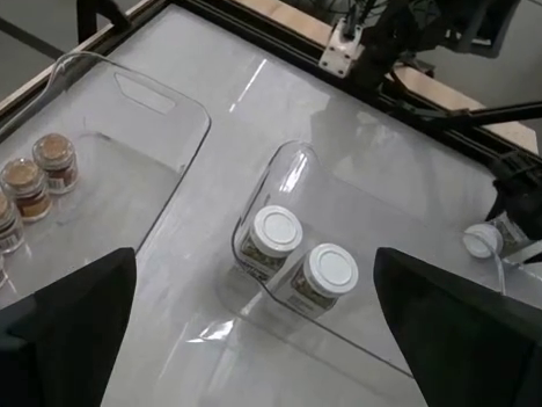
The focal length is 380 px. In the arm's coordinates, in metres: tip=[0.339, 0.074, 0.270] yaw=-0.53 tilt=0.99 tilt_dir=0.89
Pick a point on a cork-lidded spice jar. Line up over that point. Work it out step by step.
Cork-lidded spice jar: at (22, 179)
Going straight down, the gripper lands at: (167, 402)
Error right in the image ~ -0.157 m
Error up in the image ~ 0.169 m
Image right, in the arm's axes = (cos(yaw), sin(yaw)) = (cos(-0.53), sin(-0.53)) = (0.863, -0.506)
Image up, in the arm's axes = (-sin(yaw), cos(yaw)) = (0.506, 0.863)
Move = error right * image right + error up * image up = -0.157 * (0.863, -0.506) + 0.169 * (0.506, 0.863) = (-0.050, 0.225) m
New position = tip + move = (0.339, 0.074) + (-0.050, 0.225) = (0.289, 0.299) m
Distance to move = sqrt((-0.050)**2 + 0.225**2) = 0.230 m
Lined up before the move (within 0.02 m)? 0.230 >= 0.02, so no
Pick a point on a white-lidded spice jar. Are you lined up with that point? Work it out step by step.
White-lidded spice jar: at (272, 239)
Going straight down, the gripper lands at: (167, 402)
Error right in the image ~ 0.068 m
Error up in the image ~ 0.112 m
Image right, in the arm's axes = (cos(yaw), sin(yaw)) = (cos(-0.53), sin(-0.53)) = (0.863, -0.506)
Image up, in the arm's axes = (-sin(yaw), cos(yaw)) = (0.506, 0.863)
Move = error right * image right + error up * image up = 0.068 * (0.863, -0.506) + 0.112 * (0.506, 0.863) = (0.115, 0.062) m
New position = tip + move = (0.339, 0.074) + (0.115, 0.062) = (0.454, 0.136) m
Distance to move = sqrt(0.115**2 + 0.062**2) = 0.131 m
Lined up (within 0.02 m)? 0.131 >= 0.02, so no
